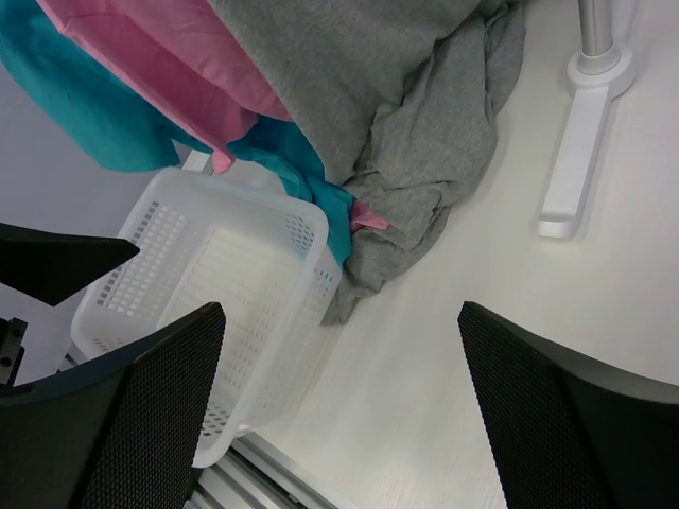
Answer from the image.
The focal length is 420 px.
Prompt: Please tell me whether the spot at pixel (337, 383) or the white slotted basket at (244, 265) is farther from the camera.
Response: the white slotted basket at (244, 265)

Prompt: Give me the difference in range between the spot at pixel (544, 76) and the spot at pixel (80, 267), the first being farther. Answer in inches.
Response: roughly 8.0 inches

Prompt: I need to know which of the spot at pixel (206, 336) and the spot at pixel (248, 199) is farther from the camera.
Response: the spot at pixel (248, 199)

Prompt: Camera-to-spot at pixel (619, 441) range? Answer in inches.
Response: roughly 2.5 inches

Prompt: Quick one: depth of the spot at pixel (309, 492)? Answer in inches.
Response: roughly 16.0 inches

